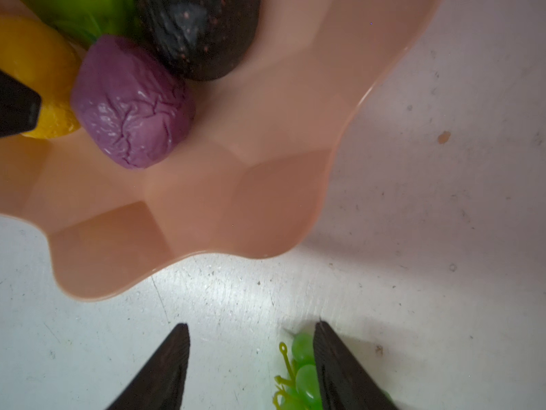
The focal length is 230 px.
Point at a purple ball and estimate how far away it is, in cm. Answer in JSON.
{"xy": [131, 103], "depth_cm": 10.2}
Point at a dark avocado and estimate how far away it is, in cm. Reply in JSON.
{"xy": [202, 33], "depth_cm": 10.0}
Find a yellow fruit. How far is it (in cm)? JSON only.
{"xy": [15, 41], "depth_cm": 9.9}
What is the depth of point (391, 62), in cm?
8.5
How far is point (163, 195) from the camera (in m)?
0.137
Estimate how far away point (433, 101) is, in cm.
13.9
